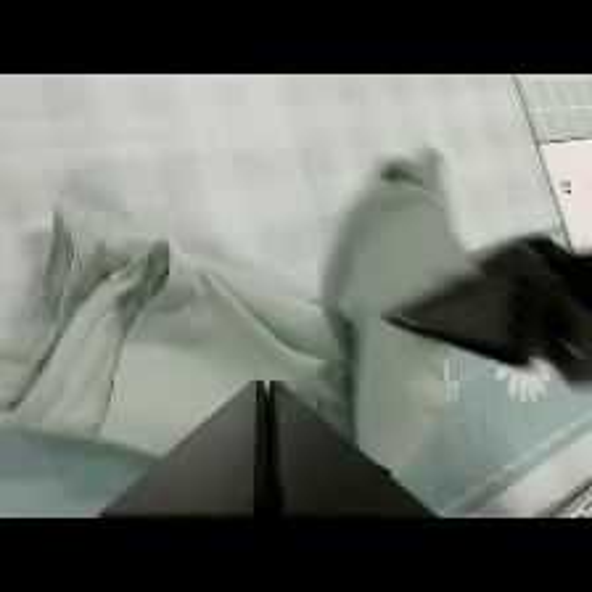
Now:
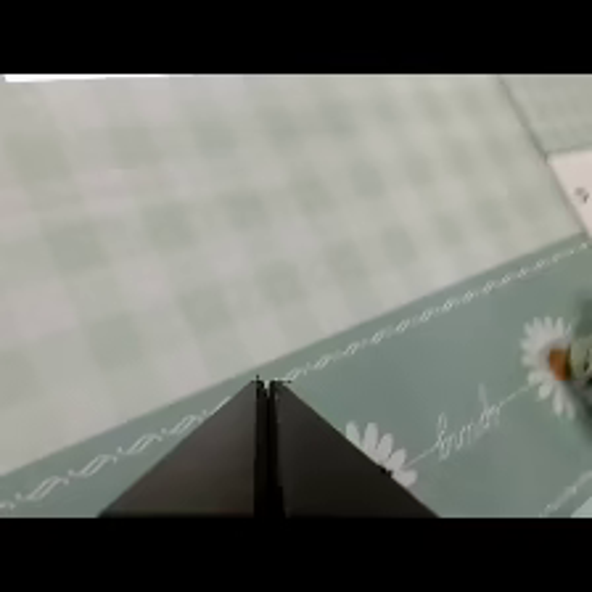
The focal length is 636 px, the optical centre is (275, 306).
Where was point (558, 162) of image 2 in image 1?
[549, 153]
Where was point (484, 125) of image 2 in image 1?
[486, 109]
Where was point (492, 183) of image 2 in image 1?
[486, 165]
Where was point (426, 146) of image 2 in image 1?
[430, 123]
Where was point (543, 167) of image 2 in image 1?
[535, 156]
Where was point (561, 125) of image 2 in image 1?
[557, 117]
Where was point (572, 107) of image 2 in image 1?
[569, 100]
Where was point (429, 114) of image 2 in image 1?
[436, 92]
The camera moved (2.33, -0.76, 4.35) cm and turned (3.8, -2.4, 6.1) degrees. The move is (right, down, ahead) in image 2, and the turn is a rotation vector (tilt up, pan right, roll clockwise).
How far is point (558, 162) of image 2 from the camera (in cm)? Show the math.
In image 1: (549, 153)
Lens distortion: small
Without the rotation = (549, 153) rotated by (-3.8, 2.4, -6.1) degrees = (561, 165)
Disparity in x = 561 - 558 = 3 px, too small to triangulate
Depth: about 83.1 cm
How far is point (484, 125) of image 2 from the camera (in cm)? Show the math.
In image 1: (486, 109)
Lens distortion: small
Without the rotation = (486, 109) rotated by (-3.8, 2.4, -6.1) degrees = (492, 129)
Disparity in x = 492 - 484 = 8 px, too small to triangulate
Depth: about 77.8 cm
